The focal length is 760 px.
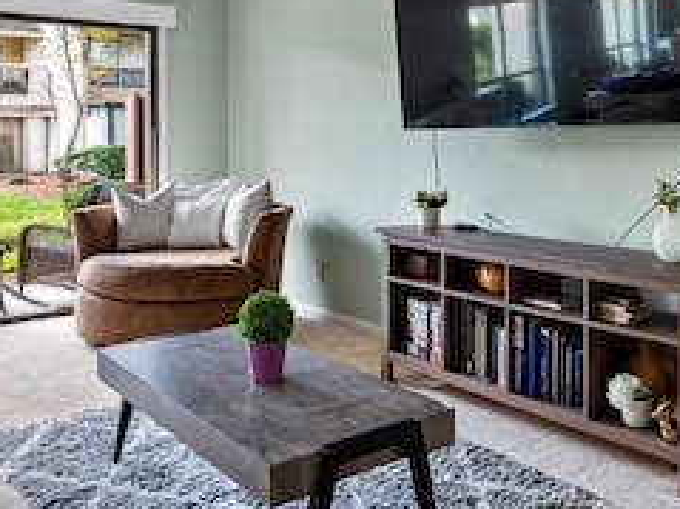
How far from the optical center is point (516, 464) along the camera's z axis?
2788mm

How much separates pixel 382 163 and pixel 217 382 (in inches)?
89.5

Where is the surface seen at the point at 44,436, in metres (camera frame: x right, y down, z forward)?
(-1.11, 0.66, 2.94)

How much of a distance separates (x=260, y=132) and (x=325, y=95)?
0.78 m

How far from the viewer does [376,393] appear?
2274mm

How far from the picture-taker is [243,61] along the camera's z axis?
17.5 ft

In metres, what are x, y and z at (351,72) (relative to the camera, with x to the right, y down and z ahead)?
(0.06, -1.10, 4.44)

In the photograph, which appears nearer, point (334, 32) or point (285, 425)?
point (285, 425)

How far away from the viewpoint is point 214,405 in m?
2.17

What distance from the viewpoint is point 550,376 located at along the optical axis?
3.05 meters

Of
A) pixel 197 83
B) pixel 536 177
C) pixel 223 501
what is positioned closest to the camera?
pixel 223 501

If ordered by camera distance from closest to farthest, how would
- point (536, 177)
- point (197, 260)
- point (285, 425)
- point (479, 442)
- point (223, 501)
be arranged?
point (285, 425) < point (223, 501) < point (479, 442) < point (536, 177) < point (197, 260)

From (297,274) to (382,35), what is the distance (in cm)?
168

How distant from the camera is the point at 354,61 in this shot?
4414 mm

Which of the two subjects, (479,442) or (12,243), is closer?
(479,442)

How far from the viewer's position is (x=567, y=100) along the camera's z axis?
123 inches

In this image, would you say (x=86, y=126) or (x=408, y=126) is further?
(x=86, y=126)

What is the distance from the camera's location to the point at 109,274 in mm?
4095

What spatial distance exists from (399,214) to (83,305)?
181cm

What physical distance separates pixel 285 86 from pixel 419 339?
2.15m

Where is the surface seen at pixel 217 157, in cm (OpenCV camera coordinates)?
(-91, -74, 554)

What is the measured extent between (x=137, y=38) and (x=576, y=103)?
324 centimetres

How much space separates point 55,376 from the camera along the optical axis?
12.1 feet
